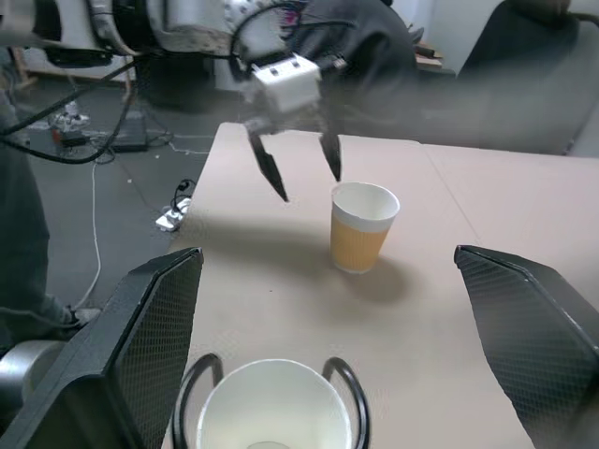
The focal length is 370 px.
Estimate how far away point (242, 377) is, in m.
0.207
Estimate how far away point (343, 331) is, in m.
0.353
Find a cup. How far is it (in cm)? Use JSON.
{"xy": [365, 208], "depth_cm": 42.0}
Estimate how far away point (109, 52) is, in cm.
33.4
